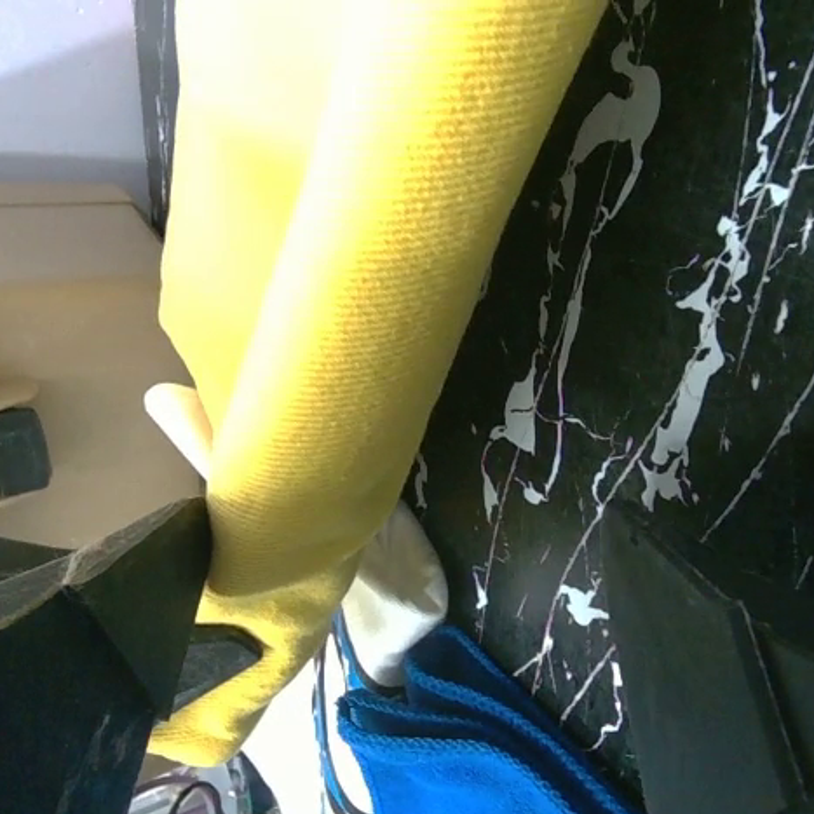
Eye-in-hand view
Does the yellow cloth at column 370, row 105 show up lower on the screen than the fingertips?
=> No.
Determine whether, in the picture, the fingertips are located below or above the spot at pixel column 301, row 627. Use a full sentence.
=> In the picture, the fingertips are above the spot at pixel column 301, row 627.
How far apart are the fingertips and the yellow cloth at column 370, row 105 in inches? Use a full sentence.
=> The separation between the fingertips and the yellow cloth measures 3.1 inches.
